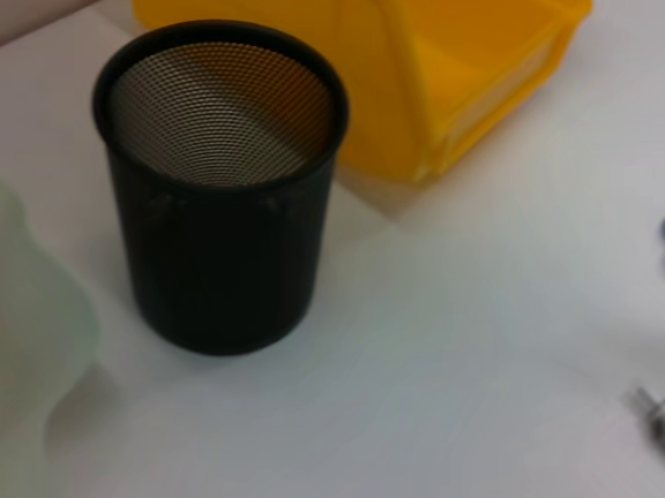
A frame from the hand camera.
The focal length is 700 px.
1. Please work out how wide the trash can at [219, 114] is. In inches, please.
3.0 inches
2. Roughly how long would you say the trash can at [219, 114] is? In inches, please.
5.1 inches
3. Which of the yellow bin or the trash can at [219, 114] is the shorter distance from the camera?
the trash can
